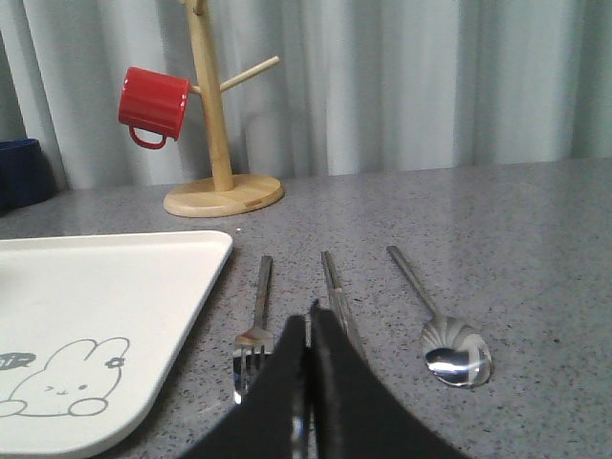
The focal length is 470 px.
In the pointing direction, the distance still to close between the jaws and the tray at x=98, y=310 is 8 inches.
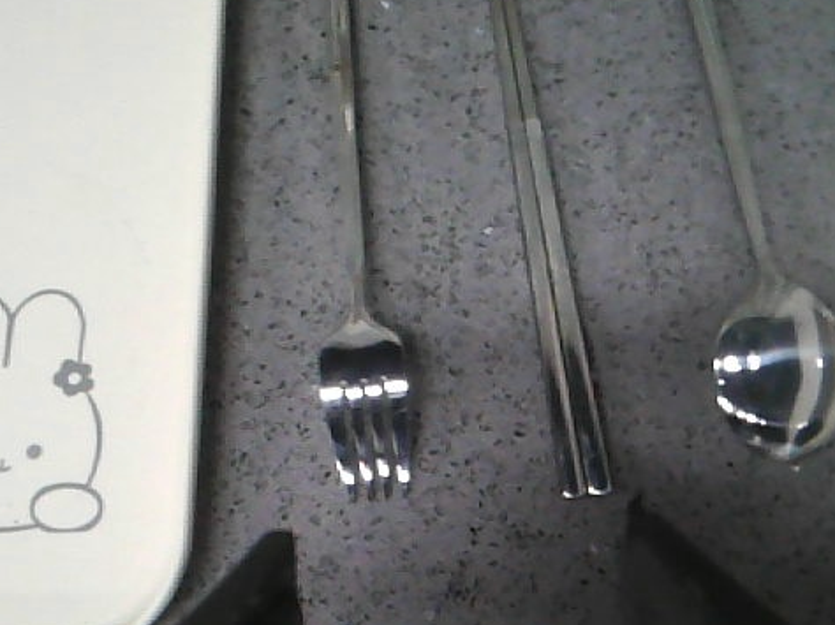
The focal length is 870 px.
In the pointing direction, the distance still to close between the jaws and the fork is 5 inches.
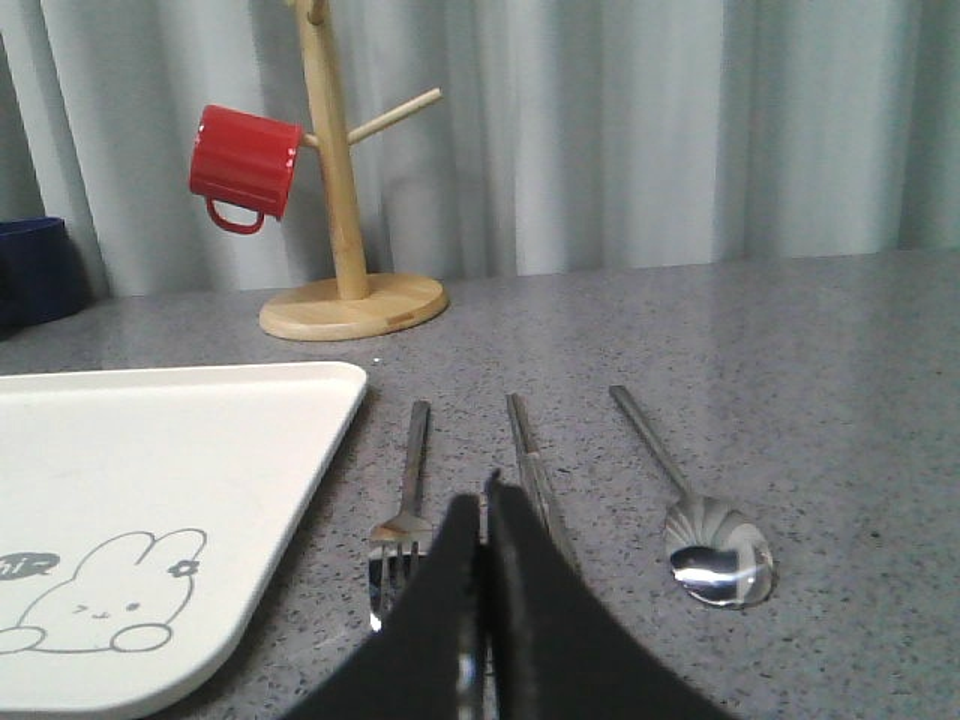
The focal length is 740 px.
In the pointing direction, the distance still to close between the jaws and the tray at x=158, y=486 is 8 inches.
